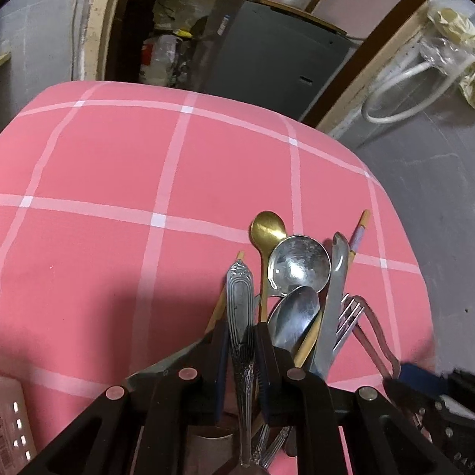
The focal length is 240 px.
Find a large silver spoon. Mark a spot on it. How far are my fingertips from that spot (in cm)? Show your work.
Where the fingertips would meet: pixel (240, 329), depth ≈ 13.1 cm
Large silver spoon: pixel (300, 262), depth ≈ 15.2 cm
Forward = object depth - fingertip depth = 15.2 - 13.1 = 2.1 cm
Right of the fingertips ≈ 4.0 cm
Down from the fingertips ≈ -3.8 cm
Straight-line distance = √(forward² + right² + down²) = √(2.1² + 4.0² + (-3.8)²) = 5.9 cm
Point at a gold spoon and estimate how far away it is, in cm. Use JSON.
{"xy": [267, 227], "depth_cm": 15.7}
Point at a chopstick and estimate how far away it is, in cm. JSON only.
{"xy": [360, 230], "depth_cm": 19.7}
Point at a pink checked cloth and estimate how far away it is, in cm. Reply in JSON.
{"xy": [109, 173], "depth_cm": 13.6}
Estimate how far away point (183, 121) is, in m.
0.16
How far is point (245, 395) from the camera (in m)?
0.11
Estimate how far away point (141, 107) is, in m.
0.15
